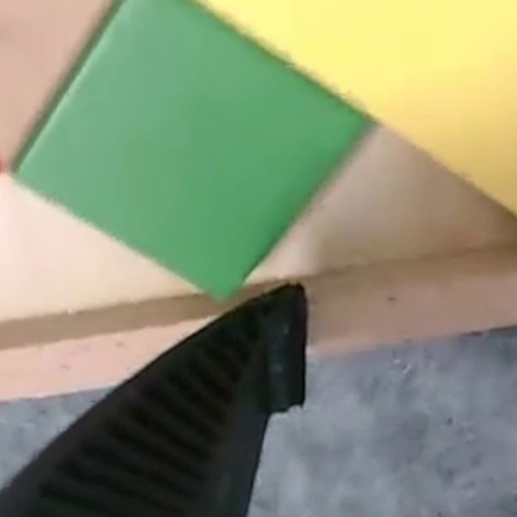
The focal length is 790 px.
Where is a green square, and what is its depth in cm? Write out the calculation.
Position in the image: (190, 143)
Opposite edges: (75, 71), (302, 209)
Apparent size = √((302 - 75)² + (209 - 71)²) = 266 px
Actual size ≈ 3.7 cm
Depth = focal length · actual size / apparent size = 790 · 3.7 / 266 = 11.0 cm
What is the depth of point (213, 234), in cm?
11.9
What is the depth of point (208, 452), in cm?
9.1
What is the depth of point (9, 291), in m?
0.126
